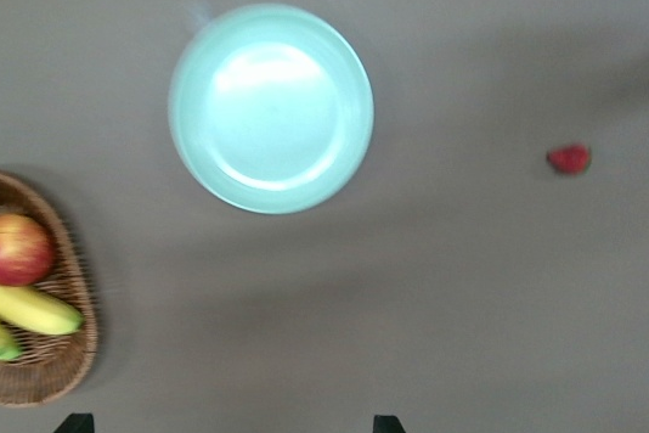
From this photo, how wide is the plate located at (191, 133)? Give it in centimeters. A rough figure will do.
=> Around 20 cm, I'd say.
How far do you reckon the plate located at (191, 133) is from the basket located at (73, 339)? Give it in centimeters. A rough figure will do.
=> roughly 27 cm
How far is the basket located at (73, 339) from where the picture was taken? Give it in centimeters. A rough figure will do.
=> Looks like 54 cm.
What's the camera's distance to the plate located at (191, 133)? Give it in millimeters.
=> It's 479 mm away.
